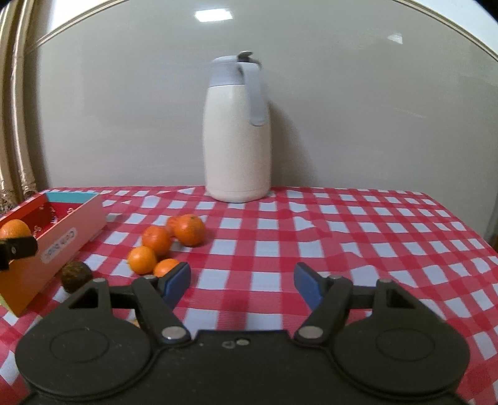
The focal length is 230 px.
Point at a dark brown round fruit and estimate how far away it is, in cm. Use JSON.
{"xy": [75, 276], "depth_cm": 19.7}
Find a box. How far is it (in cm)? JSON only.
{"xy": [59, 246], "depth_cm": 22.9}
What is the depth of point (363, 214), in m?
0.367
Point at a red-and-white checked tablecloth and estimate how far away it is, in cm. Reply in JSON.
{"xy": [358, 249], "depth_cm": 27.4}
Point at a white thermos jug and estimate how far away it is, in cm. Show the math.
Position in the image: (237, 140)
Endpoints: (202, 128), (270, 126)
Span in pixels = sqrt((270 - 202)^2 + (128 - 126)^2) = 68 px
Real span ≈ 11.9 cm
Depth = focal length * real span / span in pixels = 230 * 11.9 / 68 = 40.2 cm
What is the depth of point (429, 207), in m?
0.381
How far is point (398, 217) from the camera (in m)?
0.351
